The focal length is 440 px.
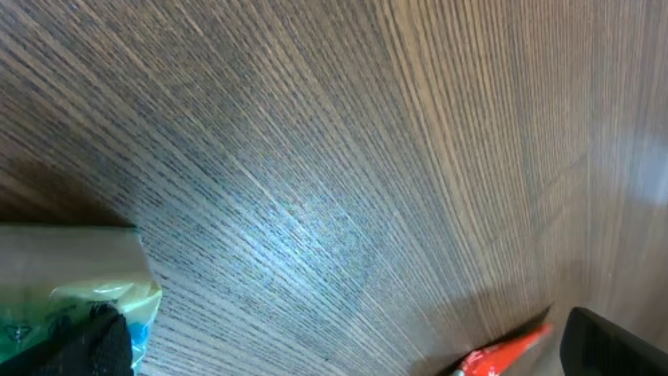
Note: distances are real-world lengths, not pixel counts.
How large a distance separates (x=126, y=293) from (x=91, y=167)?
1.19 inches

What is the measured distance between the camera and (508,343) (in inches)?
12.90

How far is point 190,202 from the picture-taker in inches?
4.74

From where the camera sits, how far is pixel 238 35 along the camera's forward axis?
10.5 centimetres

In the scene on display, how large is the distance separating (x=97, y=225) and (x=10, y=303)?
0.096ft

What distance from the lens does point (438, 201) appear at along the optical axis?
187mm

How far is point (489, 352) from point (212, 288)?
0.243m

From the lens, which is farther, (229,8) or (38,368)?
(229,8)

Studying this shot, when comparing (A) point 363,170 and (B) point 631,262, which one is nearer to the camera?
(A) point 363,170

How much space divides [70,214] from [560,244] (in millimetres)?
291

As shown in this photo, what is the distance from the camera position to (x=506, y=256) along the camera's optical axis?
0.831 ft

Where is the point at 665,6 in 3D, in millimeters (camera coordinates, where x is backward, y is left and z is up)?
(-216, -172, 94)

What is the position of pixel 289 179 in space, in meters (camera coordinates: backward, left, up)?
(-0.136, 0.014, 0.003)

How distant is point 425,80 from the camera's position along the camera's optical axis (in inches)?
5.77

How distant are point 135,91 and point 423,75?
0.294 ft

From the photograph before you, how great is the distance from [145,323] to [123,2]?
0.070 metres

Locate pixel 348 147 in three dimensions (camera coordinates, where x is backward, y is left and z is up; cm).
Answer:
(-14.2, -0.5, 1.3)

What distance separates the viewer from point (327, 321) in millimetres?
184

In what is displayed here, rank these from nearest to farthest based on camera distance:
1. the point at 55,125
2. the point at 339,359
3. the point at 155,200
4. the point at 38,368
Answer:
the point at 38,368 → the point at 55,125 → the point at 155,200 → the point at 339,359

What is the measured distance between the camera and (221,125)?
4.49 inches

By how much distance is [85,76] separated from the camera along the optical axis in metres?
0.092

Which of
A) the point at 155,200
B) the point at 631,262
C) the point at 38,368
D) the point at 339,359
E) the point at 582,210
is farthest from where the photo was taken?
the point at 631,262
